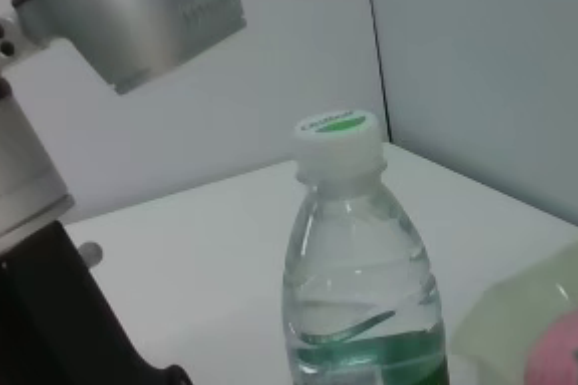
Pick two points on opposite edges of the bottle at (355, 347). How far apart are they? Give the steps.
Physical span ≈ 5.6 cm
Edge pixels: (290, 357), (443, 336)
Span in pixels = √((443 − 290)² + (357 − 336)²) = 154 px
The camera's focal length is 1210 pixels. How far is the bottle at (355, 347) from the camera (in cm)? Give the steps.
Depth = focal length × physical span ÷ span in pixels = 1210 × 5.6 ÷ 154 = 44.0 cm
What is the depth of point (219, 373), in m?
0.639
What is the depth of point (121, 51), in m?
0.391
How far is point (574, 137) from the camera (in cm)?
75.6
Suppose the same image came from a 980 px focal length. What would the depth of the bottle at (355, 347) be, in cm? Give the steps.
Depth = focal length × physical span ÷ span in pixels = 980 × 5.6 ÷ 154 = 35.6 cm
